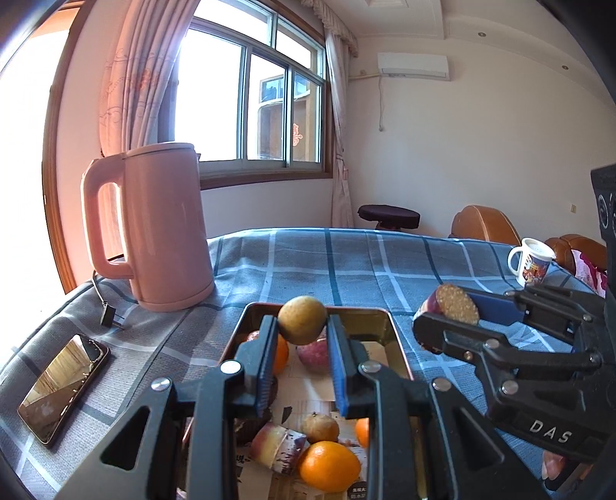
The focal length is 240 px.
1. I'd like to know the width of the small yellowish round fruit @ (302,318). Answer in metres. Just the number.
0.024
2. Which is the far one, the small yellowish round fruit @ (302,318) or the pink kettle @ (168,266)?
pink kettle
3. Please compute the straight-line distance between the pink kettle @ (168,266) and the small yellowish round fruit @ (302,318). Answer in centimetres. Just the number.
25.2
